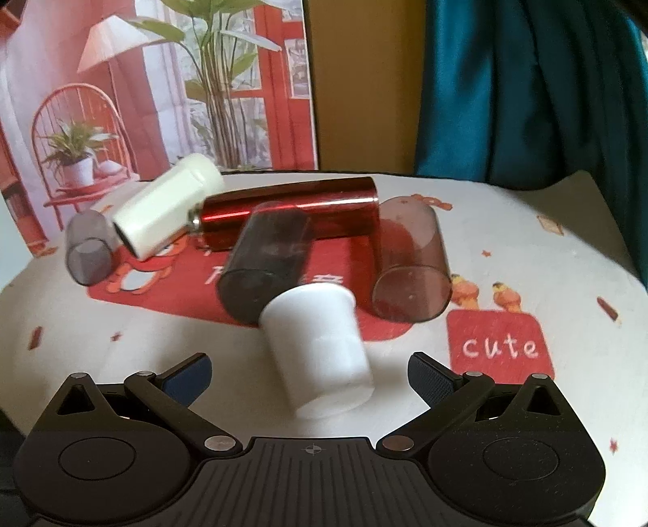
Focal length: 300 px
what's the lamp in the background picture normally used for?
It's used to light up a room.
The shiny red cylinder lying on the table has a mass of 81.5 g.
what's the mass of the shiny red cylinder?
81.5 g
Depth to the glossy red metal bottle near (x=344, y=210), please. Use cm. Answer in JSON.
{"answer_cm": 29.6}
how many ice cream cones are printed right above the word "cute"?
There are two.
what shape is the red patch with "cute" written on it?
Rounded rectangle
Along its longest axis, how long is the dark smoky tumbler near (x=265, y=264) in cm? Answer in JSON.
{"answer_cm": 11.3}
